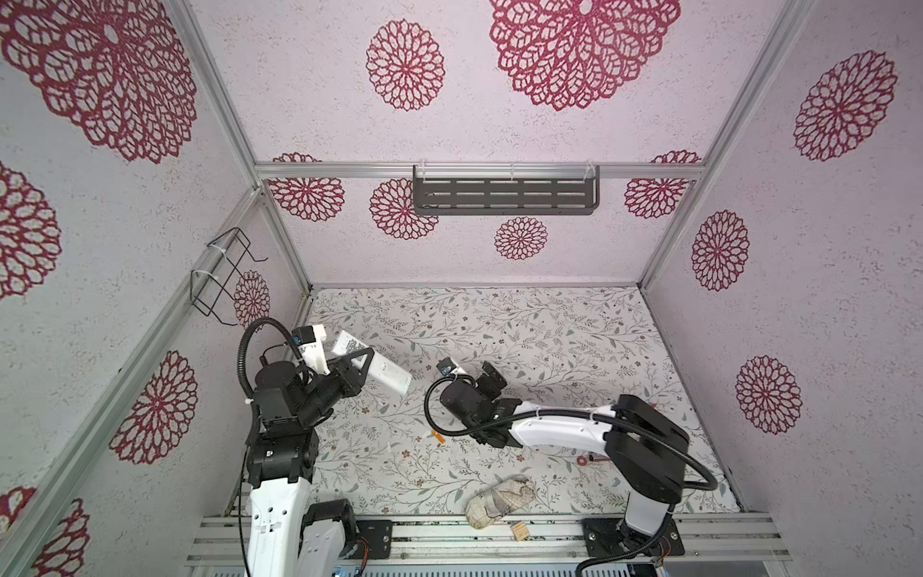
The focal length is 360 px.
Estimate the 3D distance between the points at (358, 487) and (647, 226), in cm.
109.6
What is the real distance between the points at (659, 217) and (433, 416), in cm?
89.2
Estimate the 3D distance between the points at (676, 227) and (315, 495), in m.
1.218
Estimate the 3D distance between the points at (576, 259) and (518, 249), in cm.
21.2
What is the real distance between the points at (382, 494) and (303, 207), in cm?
80.9
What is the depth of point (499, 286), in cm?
125.8
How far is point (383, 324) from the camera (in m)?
1.130
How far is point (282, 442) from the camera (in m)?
0.508
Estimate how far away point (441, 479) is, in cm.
83.5
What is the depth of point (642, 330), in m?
1.121
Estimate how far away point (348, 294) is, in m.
1.219
